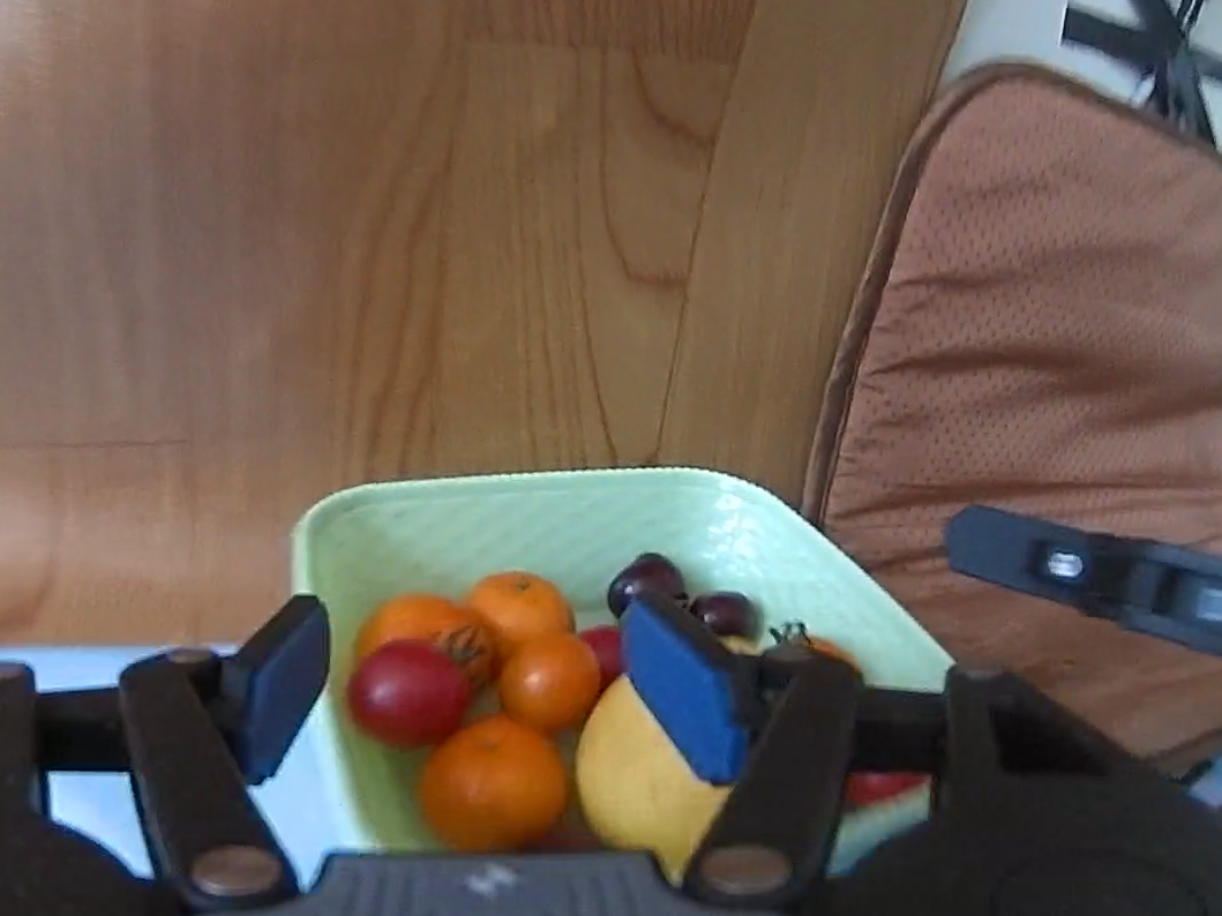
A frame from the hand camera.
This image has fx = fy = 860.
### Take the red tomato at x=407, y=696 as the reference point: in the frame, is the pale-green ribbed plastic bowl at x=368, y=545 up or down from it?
up

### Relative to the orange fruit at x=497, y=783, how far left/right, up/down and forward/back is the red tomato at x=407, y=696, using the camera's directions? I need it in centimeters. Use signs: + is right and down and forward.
(-2.2, -2.0, 1.0)

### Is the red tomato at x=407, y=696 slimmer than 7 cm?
Yes.

